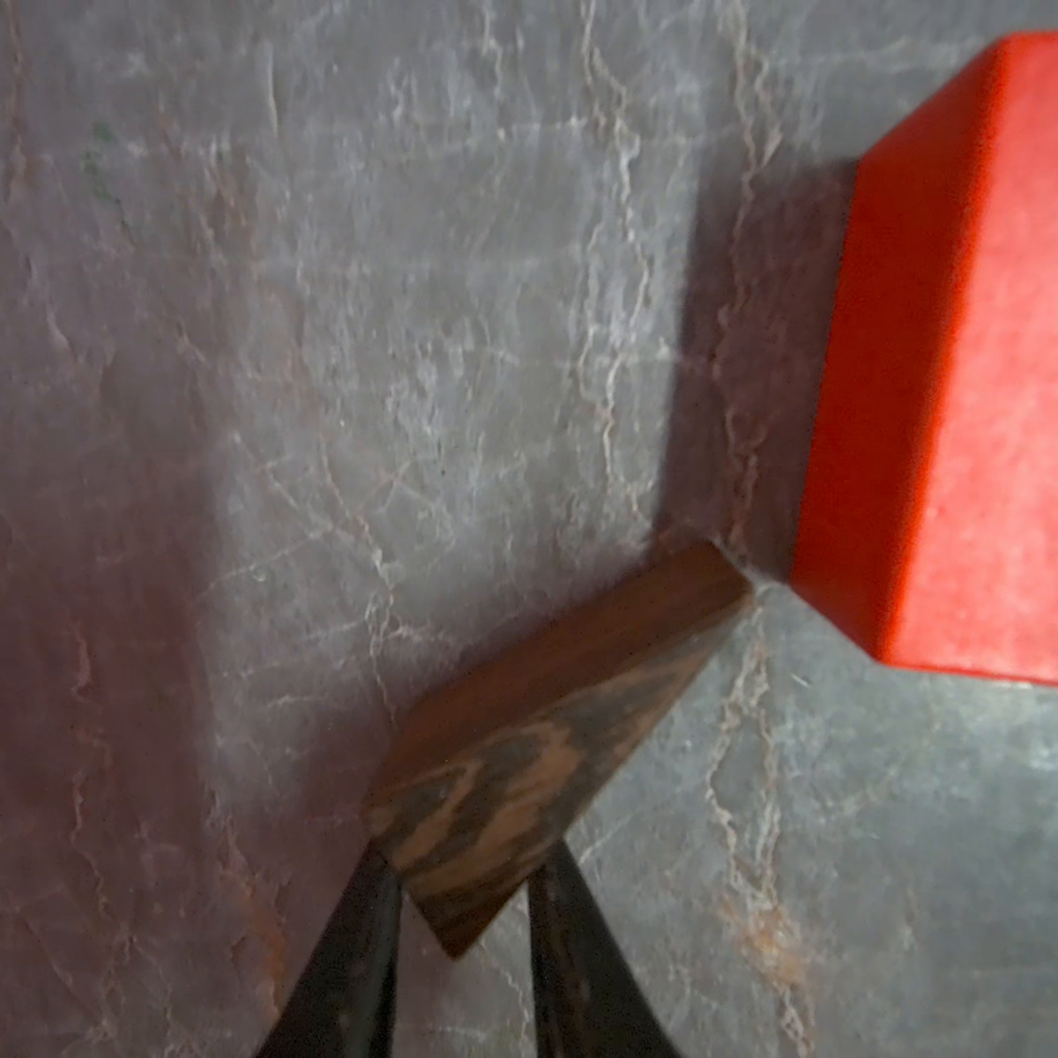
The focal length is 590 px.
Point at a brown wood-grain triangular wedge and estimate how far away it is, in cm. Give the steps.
Location: (498, 817)
Edges: (401, 877), (667, 558)
Size in the image = √((667 - 401)² + (877 - 558)²) = 415 px
Physical size ≈ 6.0 cm
Depth = focal length × physical size / size in the image = 590 × 6.0 / 415 = 8.5 cm
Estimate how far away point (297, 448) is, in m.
0.11
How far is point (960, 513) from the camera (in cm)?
6.2
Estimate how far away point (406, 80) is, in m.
0.09
